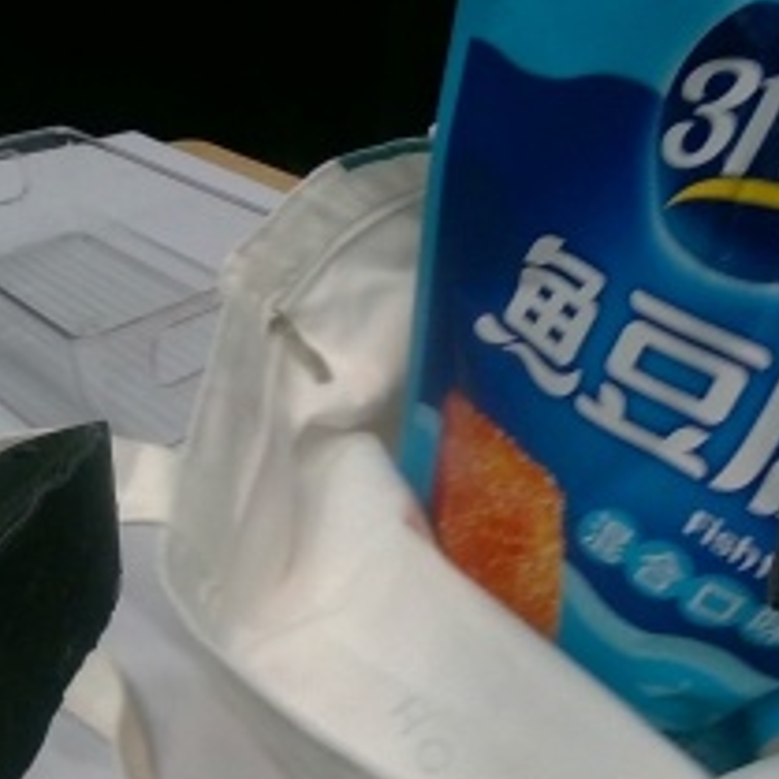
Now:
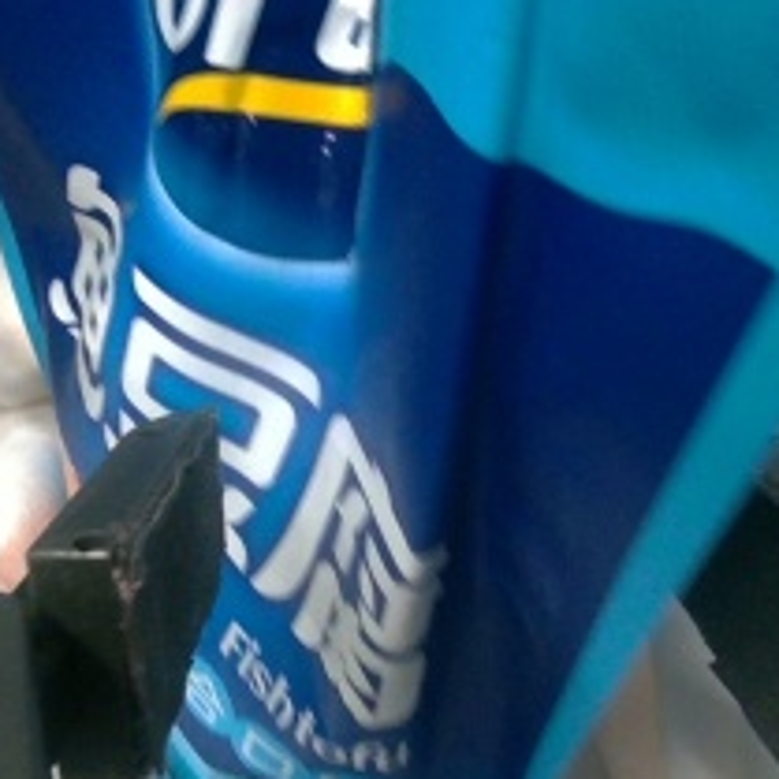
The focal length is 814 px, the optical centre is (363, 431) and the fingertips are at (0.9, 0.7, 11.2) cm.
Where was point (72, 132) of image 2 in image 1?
[543, 217]
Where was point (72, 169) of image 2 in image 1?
[542, 238]
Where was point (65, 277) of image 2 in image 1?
[496, 312]
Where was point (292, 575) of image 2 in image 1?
[749, 472]
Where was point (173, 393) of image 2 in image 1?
[657, 366]
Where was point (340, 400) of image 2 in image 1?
out of view
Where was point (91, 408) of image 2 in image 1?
[552, 388]
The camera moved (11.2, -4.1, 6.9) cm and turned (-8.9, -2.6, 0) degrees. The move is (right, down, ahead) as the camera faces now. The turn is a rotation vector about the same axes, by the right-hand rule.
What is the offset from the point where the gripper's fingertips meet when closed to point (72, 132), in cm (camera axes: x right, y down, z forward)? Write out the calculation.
In image 1: (543, 217)
Lens distortion: small
Without the rotation = (543, 217) rotated by (8.9, 2.6, 0) degrees = (594, 71)
Disparity in x = 594 - 72 = 522 px
Pixels from centre = 594 - 363 = 231 px
Depth = (focal length × move right - pixels from centre × move ahead) / disparity = (814 × 11.2 - 231 × 6.9) / 522 = (9116.8 - 1593.9) / 522 = 7522.9 / 522 = 14.4 cm
Right of the camera = (x - centre x) × depth / focal length = (72 - 363) × 14.4 / 814 = -5.1 cm
Down from the camera = (y - centre y) × depth / focal length = (132 - 431) × 14.4 / 814 = -5.3 cm
From the fingertips = (right, down, depth) - fingertips = (-5.1, -5.3, 14.4) - (0.9, 0.7, 11.2) = (-6.0, -6.0, 3.2) cm
Between the fingers? no
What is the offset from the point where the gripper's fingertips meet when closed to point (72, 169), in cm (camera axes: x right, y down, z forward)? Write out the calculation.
In image 1: (542, 238)
Lens distortion: small
Without the rotation = (542, 238) rotated by (8.9, 2.6, 0) degrees = (592, 95)
Disparity in x = 592 - 72 = 520 px
Pixels from centre = 592 - 363 = 229 px
Depth = (focal length × move right - pixels from centre × move ahead) / disparity = (814 × 11.2 - 229 × 6.9) / 520 = (9116.8 - 1580.1) / 520 = 7536.7 / 520 = 14.5 cm
Right of the camera = (x - centre x) × depth / focal length = (72 - 363) × 14.5 / 814 = -5.2 cm
Down from the camera = (y - centre y) × depth / focal length = (169 - 431) × 14.5 / 814 = -4.7 cm
From the fingertips = (right, down, depth) - fingertips = (-5.2, -4.7, 14.5) - (0.9, 0.7, 11.2) = (-6.1, -5.4, 3.3) cm
Between the fingers? no
